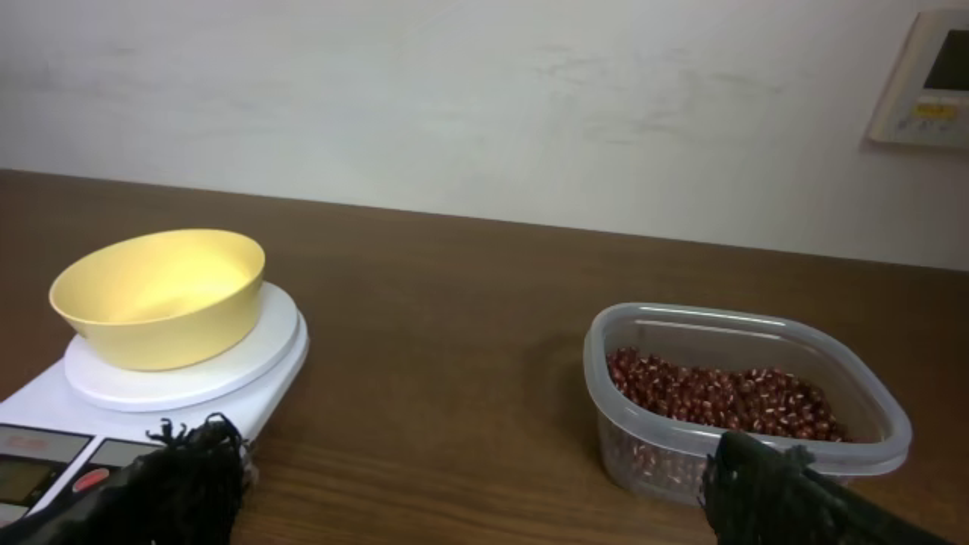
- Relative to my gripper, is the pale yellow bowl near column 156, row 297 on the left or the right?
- left
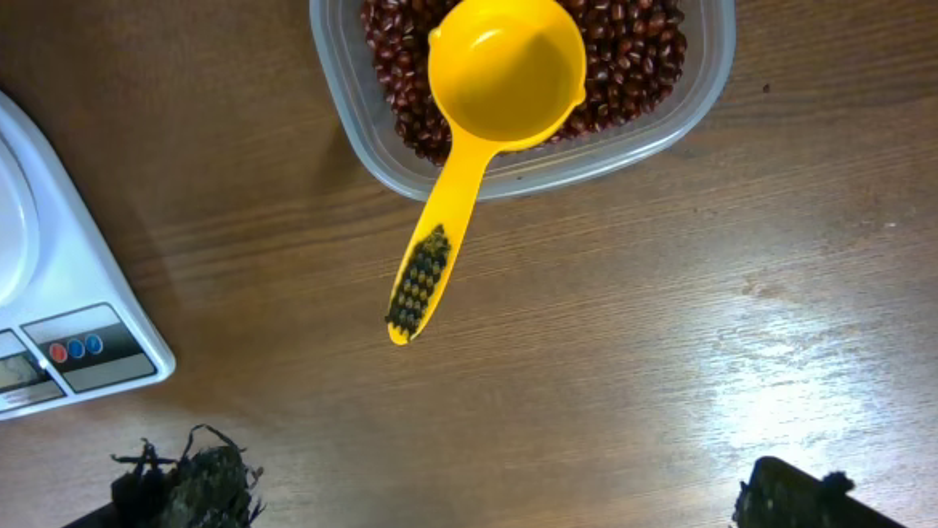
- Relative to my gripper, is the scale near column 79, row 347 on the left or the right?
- left
